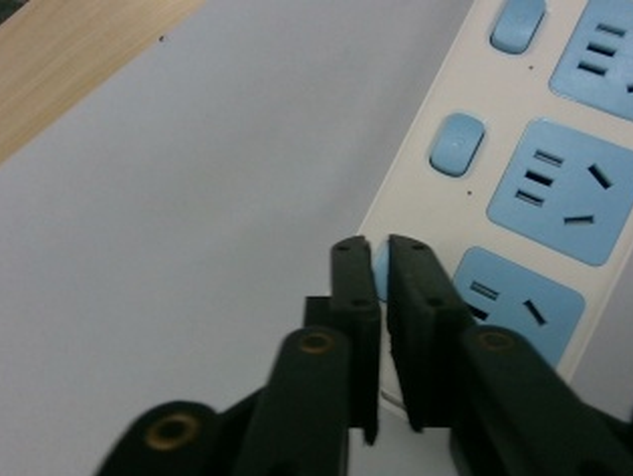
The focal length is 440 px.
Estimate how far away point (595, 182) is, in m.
0.12
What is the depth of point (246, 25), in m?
0.19
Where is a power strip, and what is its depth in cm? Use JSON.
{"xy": [525, 178], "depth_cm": 12.4}
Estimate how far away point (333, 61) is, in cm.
17.6
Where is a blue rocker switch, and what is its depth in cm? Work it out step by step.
Pixel: (462, 132)
Endpoints: (442, 172), (469, 118)
Apparent size = √((469 - 442)² + (172 - 118)²) = 60 px
Physical size ≈ 1.8 cm
Distance from the camera = focal length × physical size / apparent size = 440 × 1.8 / 60 = 13.2 cm
